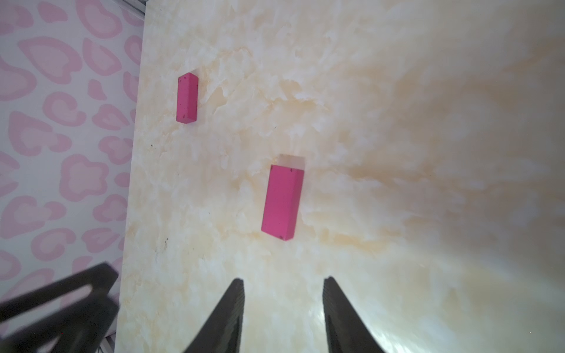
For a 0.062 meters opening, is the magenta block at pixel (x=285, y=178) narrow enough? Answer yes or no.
yes
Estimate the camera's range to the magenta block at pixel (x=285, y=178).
Roughly 17.7 centimeters from the viewpoint.
